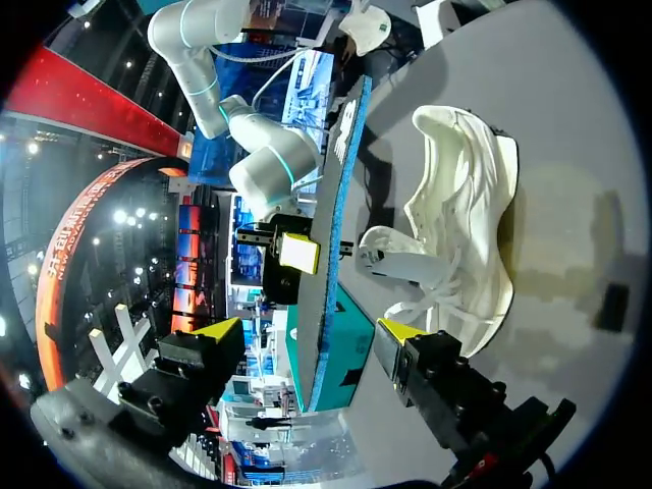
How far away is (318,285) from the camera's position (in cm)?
13.2

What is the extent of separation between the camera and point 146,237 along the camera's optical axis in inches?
194.08

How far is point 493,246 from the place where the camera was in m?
0.163

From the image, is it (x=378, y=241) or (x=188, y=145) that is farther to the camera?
(x=188, y=145)

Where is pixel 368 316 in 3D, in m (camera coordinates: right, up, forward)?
(0.117, -0.171, 0.482)

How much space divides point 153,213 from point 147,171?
1.634 meters

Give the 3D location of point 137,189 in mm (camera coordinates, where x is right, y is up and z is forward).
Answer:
(-4953, 1466, 4188)

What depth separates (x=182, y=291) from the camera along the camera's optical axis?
6036 millimetres

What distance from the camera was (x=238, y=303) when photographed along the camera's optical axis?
6318mm

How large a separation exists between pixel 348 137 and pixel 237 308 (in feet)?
23.114

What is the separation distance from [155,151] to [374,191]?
6258 millimetres

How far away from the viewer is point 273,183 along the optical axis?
1.201 ft

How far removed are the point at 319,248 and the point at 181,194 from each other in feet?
23.909

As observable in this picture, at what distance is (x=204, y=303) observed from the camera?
6.298 meters

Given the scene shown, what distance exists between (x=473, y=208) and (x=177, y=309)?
26.244ft

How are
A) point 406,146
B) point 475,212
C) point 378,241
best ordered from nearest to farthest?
point 475,212, point 378,241, point 406,146

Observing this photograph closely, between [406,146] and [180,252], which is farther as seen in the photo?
[180,252]

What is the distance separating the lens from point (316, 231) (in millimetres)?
157

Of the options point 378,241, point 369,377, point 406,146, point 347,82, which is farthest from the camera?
point 347,82

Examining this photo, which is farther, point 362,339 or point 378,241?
point 362,339

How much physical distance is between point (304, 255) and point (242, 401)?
592.4 centimetres

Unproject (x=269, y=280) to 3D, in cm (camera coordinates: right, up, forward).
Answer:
(-6.1, -4.5, 25.8)

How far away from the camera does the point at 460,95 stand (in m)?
0.218
